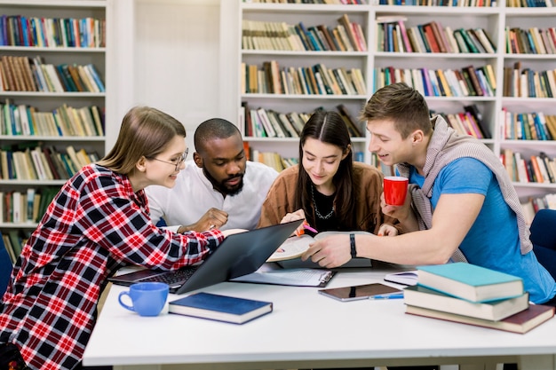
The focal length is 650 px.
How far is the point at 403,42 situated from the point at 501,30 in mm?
772

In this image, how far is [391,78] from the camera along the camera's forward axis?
521 centimetres

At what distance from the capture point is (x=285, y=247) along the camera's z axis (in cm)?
212

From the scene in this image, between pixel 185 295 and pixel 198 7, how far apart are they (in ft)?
13.2

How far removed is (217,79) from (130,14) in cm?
85

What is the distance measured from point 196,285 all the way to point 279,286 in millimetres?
242

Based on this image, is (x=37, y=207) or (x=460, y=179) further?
(x=37, y=207)

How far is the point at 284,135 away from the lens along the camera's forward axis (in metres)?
5.20

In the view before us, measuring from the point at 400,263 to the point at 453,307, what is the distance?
0.49 meters

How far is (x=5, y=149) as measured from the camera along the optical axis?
16.6ft

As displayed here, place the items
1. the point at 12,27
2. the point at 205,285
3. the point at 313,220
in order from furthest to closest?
the point at 12,27, the point at 313,220, the point at 205,285

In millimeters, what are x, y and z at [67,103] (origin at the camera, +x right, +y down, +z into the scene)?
(-1712, -663, 5285)

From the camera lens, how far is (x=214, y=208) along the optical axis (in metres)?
2.69

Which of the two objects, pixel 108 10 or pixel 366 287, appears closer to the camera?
pixel 366 287

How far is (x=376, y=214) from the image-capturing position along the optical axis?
8.30 feet

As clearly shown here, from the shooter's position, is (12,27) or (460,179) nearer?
(460,179)

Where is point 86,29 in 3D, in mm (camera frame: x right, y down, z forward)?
(-1473, -1196, 5012)

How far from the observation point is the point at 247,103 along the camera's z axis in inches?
209

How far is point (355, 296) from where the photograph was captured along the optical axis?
5.51 feet

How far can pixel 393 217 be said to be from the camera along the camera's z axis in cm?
225

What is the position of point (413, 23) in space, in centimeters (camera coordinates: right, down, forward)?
(112, -133, 537)

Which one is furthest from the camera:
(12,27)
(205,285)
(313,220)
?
(12,27)

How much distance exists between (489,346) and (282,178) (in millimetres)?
1372
